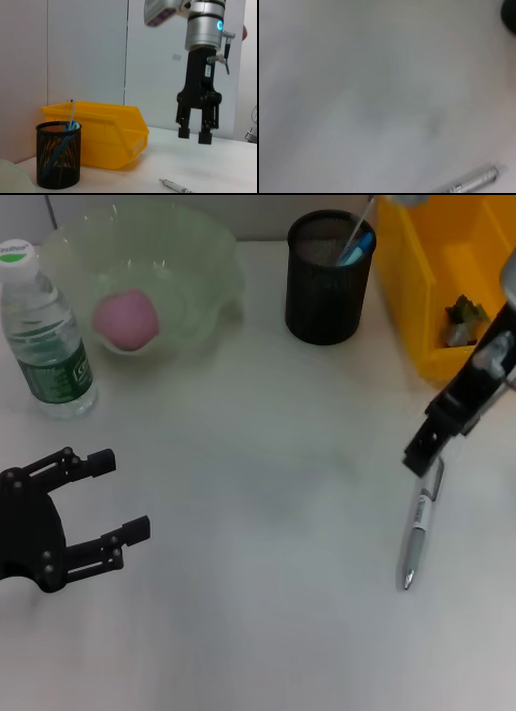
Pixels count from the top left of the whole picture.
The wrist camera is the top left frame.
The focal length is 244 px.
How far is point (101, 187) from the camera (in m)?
0.451
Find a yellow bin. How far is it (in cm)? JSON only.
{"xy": [108, 132], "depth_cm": 50.3}
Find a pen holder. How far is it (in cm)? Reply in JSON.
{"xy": [58, 161], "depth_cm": 43.5}
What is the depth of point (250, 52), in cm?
217.3
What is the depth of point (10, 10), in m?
0.495
